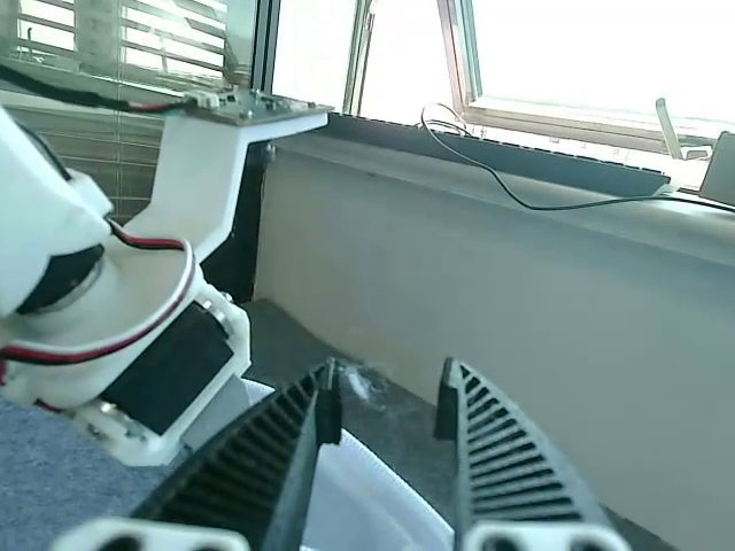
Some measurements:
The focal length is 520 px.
(1) Tell me how far into the scene the spot at pixel column 327, row 189 sits, measured from the camera.
Solution: 65.7 centimeters
(2) Tell me how far into the scene the spot at pixel column 151, row 83 sits, measured from the camera.
Solution: 65.7 centimeters
(3) Tell me how far into the scene the spot at pixel column 110, row 177 sits, measured from the camera.
Solution: 64.3 centimeters
(4) Tell me how far into the scene the spot at pixel column 658, row 229 sits, measured from the camera.
Solution: 37.6 centimeters
(5) Tell me how far into the scene the spot at pixel column 379, row 435 sits, measured from the camera.
Solution: 51.8 centimeters
